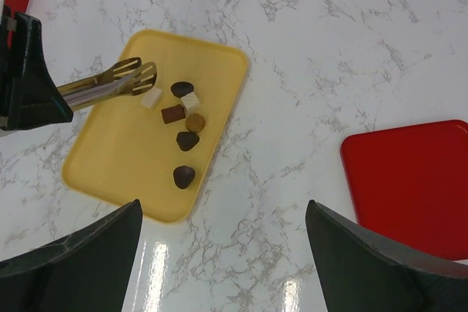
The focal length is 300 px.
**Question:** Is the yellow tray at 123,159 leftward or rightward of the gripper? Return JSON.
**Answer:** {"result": "left"}

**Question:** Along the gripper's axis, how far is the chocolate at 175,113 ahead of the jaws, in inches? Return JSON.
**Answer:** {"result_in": 11.5}

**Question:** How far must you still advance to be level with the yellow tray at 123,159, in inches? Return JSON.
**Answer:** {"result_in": 9.2}

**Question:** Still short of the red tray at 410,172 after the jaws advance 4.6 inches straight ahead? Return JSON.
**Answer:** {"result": true}

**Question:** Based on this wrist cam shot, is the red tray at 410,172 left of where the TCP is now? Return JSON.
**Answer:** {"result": false}

